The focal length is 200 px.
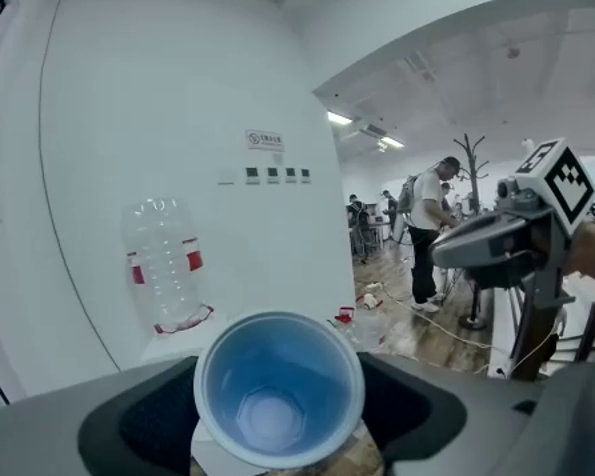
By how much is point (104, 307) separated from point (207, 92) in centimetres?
112.0

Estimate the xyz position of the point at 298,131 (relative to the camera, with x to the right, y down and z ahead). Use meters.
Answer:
(0.016, -0.712, 1.282)

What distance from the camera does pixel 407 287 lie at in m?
2.794

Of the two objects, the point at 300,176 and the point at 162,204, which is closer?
the point at 162,204

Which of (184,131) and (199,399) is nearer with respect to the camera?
(199,399)

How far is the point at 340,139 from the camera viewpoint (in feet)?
13.741

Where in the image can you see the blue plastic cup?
[279,391]

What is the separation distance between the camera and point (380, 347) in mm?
1322

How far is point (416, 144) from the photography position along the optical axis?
501.9 centimetres

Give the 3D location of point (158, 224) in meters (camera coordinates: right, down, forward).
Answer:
(-0.397, -0.047, 0.498)

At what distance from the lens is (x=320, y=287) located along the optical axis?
4.371 feet

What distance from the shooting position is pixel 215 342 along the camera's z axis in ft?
0.275

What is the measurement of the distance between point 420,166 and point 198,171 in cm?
590.9

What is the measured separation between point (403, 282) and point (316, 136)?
265.3 cm

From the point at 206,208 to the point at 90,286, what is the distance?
589 mm

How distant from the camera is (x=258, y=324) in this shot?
0.097m

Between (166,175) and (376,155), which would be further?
(376,155)

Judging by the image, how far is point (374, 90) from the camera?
10.880 ft
